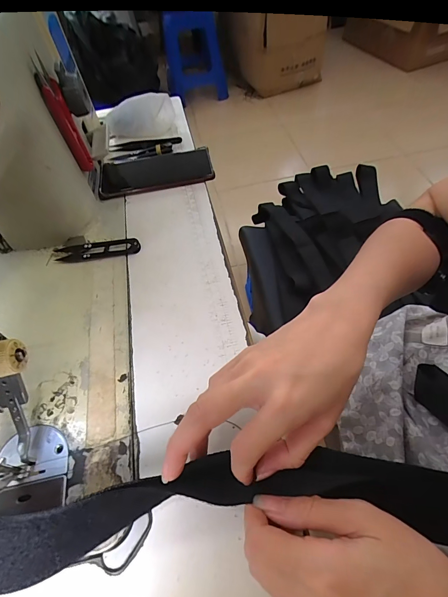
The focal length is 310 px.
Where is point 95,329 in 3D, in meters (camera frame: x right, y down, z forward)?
(-0.133, 0.033, 0.324)

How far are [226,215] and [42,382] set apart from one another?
1.343 metres

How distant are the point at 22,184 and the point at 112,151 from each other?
220 millimetres

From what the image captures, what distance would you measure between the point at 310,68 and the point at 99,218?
8.557 feet

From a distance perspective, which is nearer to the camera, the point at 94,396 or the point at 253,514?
the point at 253,514

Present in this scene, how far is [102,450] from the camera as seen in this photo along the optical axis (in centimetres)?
25.9

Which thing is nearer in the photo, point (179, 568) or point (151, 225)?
point (179, 568)

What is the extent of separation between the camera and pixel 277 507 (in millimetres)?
190

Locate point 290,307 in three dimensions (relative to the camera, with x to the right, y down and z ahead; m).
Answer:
(0.177, 0.024, 0.835)

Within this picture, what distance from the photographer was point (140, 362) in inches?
11.83

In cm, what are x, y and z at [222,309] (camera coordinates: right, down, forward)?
(-0.2, 1.1, 32.9)

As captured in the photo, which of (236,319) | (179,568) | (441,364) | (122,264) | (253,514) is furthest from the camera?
(441,364)

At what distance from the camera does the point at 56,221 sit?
369 millimetres

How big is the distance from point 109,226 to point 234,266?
94.5 cm

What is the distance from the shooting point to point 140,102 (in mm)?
486

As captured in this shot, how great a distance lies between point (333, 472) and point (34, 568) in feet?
0.644

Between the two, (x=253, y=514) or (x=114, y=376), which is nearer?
(x=253, y=514)

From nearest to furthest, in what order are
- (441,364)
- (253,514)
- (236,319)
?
1. (253,514)
2. (236,319)
3. (441,364)

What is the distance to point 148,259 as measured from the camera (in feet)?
1.228

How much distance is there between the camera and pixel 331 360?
0.192m

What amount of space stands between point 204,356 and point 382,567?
0.192 metres

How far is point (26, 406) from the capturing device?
284mm

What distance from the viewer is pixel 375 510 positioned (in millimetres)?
179
